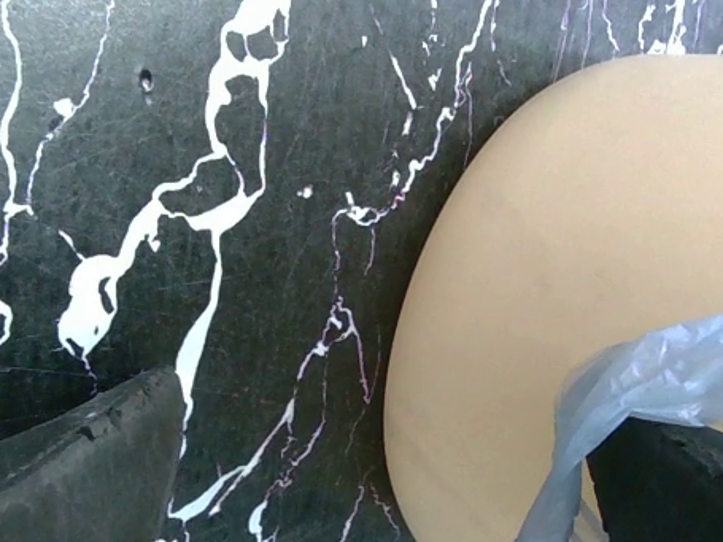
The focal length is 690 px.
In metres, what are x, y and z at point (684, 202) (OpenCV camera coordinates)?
(0.071, -0.015, 0.149)

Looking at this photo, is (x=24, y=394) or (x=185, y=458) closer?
(x=24, y=394)

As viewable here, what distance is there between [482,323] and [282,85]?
7.7 centimetres

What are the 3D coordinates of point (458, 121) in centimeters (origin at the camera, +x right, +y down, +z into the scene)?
(2.9, -4.4, 20.4)

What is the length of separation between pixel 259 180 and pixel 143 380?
0.053 metres

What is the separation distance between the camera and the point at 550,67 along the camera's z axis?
0.757ft

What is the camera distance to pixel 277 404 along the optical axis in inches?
7.24

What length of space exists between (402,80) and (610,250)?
0.230ft

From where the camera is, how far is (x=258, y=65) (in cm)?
15.0

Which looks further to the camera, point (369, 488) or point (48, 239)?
point (369, 488)

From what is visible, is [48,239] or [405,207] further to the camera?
[405,207]

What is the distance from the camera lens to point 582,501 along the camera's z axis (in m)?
0.129

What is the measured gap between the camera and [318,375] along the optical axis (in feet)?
0.630

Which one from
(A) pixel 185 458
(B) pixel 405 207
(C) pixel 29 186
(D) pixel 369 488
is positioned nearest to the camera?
(C) pixel 29 186

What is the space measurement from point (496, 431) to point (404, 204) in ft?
0.225

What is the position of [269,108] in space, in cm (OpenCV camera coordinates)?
(-2.0, -3.6, 15.5)

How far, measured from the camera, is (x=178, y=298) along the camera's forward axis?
0.152 meters

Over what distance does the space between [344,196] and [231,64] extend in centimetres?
4.7

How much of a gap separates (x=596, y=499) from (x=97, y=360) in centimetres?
10.5

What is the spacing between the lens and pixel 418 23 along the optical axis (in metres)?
0.181

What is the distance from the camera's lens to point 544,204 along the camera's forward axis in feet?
0.573

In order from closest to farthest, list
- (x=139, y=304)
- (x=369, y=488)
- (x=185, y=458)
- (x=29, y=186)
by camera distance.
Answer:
(x=29, y=186)
(x=139, y=304)
(x=185, y=458)
(x=369, y=488)

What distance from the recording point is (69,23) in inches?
4.75
